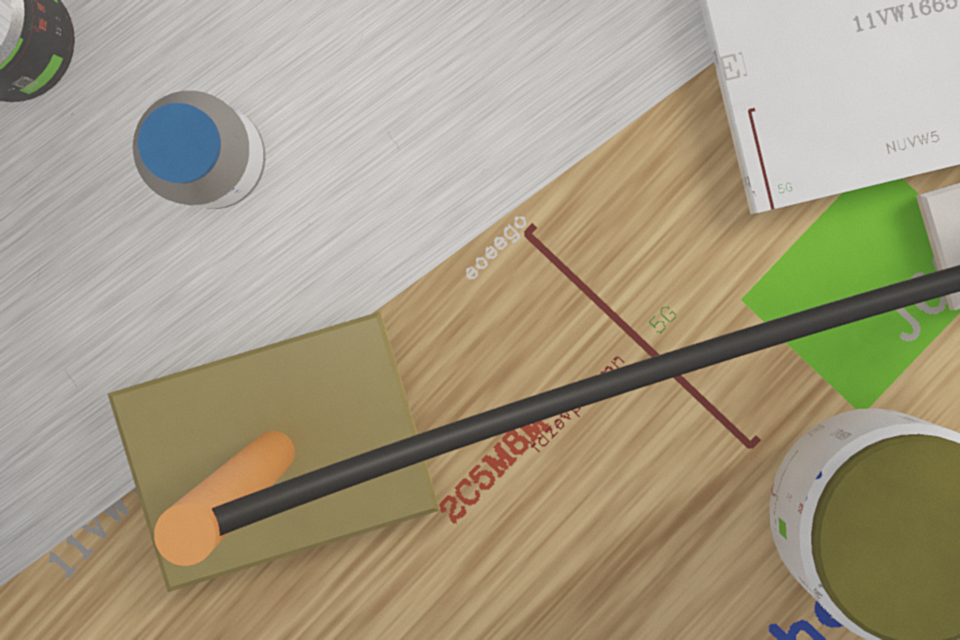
1. How far is the bottle @ (198, 150) from where the picture was taken?
Options: 992 mm | 2115 mm | 4508 mm | 9609 mm
992 mm
2. Estimate how far from the lens the surface at (465, 511) is.
Options: 528 mm | 1130 mm
1130 mm
3. I want to know how far the surface at (355, 351) is from the camera.
Options: 1113 mm | 2288 mm
1113 mm
4. how far the bottle @ (198, 150) from the surface at (313, 221)
Options: 141 mm | 284 mm | 200 mm
141 mm
5. Give me the depth of the surface at (214, 427).
Options: 3362 mm | 1113 mm | 5842 mm | 1935 mm
1113 mm
6. please estimate depth for the surface at (367, 338)
Options: 2227 mm | 1113 mm | 556 mm | 278 mm
1113 mm
7. Straight-line distance, the surface at (214, 427) to the surface at (465, 511)?
Options: 238 mm | 113 mm
113 mm
